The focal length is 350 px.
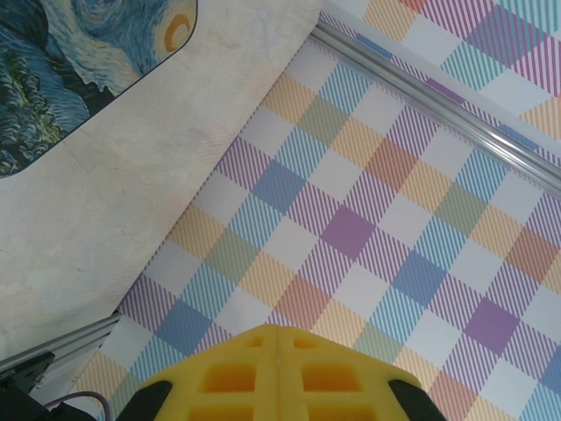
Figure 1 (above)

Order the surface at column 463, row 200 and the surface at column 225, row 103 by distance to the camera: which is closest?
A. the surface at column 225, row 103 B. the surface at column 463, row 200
A.

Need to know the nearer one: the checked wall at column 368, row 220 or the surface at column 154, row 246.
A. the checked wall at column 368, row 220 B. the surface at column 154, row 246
B.

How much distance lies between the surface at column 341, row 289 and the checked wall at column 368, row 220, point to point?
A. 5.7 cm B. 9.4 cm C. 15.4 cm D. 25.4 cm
C.

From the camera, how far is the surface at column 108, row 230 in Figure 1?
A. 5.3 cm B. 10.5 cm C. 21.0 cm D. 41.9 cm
D.

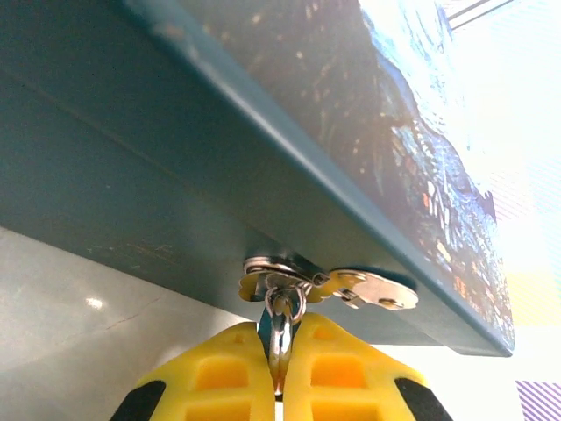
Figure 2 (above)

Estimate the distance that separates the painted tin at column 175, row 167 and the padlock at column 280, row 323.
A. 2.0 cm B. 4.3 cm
B.

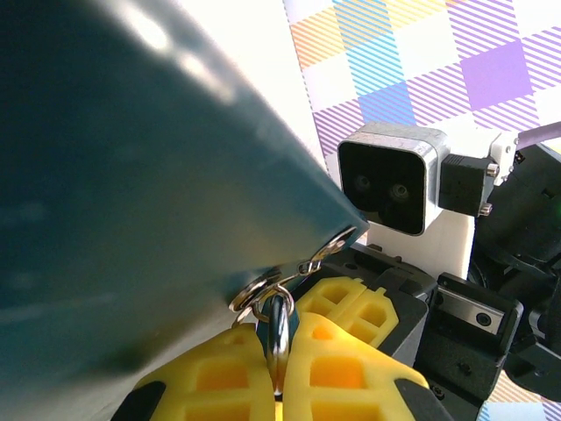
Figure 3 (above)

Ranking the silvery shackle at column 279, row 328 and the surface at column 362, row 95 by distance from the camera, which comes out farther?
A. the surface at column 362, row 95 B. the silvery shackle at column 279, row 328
A.

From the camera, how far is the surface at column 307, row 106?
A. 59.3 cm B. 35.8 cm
A.

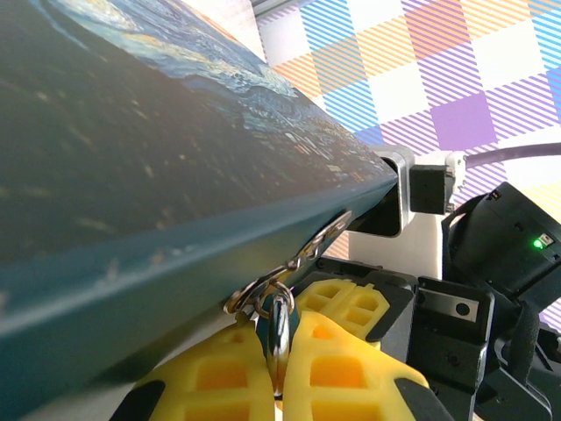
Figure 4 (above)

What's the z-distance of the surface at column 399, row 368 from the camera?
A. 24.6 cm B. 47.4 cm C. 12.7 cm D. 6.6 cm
D.

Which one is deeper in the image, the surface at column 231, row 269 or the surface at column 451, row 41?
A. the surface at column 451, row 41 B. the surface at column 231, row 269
A.

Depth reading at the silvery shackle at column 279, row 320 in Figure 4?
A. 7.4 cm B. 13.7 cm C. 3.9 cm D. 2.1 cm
A.

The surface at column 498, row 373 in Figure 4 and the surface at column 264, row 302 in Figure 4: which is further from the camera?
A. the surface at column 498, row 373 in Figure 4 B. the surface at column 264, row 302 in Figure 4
A.

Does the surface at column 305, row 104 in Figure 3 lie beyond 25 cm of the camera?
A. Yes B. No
A.

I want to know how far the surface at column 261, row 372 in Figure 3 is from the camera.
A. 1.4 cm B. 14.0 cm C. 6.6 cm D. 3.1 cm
C.

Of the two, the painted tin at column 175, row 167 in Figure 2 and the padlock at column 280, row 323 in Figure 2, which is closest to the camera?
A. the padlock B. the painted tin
B.

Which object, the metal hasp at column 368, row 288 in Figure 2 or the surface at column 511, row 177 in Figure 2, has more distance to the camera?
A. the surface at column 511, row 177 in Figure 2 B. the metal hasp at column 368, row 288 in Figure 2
A.

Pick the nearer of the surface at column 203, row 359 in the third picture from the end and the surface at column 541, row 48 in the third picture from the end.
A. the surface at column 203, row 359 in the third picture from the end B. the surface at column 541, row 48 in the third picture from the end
A.

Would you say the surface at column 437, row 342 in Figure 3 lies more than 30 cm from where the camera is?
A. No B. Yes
A.

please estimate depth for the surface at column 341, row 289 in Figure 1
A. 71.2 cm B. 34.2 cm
A.

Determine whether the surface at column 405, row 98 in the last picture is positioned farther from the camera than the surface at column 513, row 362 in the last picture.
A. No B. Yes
B.

